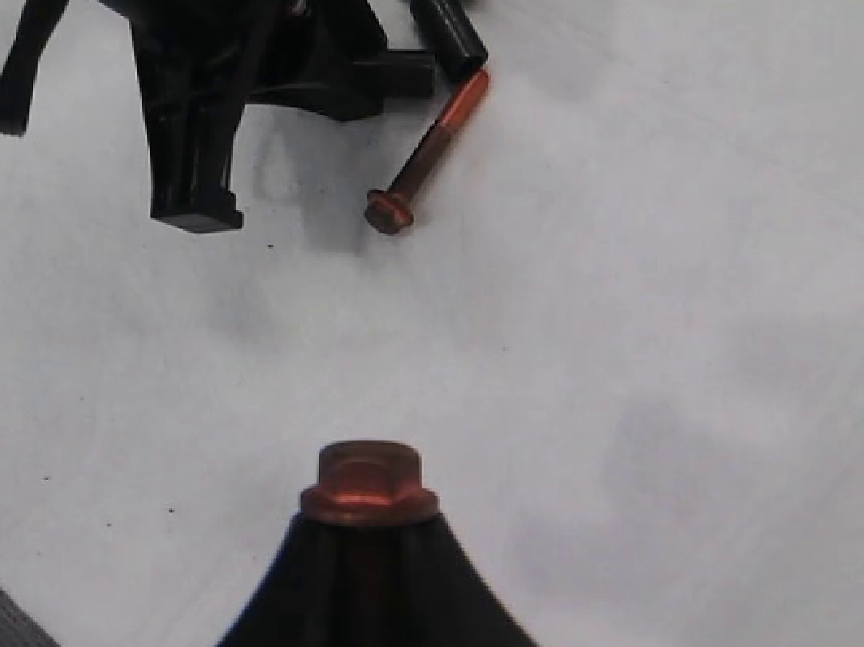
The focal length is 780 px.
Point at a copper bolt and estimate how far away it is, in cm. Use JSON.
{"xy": [372, 480], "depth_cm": 10.4}
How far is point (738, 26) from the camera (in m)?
0.312
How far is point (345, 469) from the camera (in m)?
0.105
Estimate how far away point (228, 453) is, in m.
0.297
